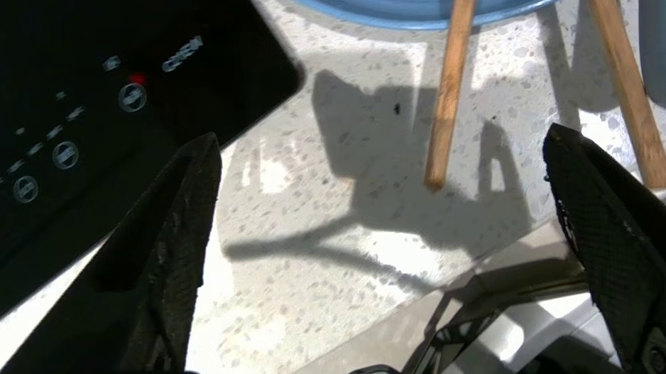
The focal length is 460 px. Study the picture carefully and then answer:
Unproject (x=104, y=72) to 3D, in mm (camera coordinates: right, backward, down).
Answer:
(-106, -215, -53)

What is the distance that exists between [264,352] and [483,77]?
157mm

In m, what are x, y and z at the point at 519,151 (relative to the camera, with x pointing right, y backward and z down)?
(0.074, -0.180, -0.014)

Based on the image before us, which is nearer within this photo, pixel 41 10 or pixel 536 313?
pixel 41 10

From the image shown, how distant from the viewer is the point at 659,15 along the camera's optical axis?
0.125m

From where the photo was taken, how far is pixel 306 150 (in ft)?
0.666

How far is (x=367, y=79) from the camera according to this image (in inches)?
7.56

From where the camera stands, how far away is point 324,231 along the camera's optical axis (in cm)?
20.6

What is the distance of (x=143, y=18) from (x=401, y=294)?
0.551 feet

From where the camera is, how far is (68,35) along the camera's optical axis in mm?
218

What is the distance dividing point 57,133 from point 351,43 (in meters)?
0.148

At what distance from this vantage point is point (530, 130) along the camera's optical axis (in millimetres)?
178

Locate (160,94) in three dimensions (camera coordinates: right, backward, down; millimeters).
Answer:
(-78, -209, -42)

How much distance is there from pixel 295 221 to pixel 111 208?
3.53 inches

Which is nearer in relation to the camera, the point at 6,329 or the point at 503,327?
the point at 6,329

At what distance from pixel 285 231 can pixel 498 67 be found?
0.115 metres

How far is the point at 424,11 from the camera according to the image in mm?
170

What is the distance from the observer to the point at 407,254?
0.639 feet

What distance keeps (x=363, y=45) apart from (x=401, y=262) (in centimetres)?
9.3

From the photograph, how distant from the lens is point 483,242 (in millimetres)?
185

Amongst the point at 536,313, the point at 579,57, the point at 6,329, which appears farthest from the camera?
the point at 536,313

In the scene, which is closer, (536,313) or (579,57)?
(579,57)

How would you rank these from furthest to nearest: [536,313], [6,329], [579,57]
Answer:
[536,313] → [6,329] → [579,57]
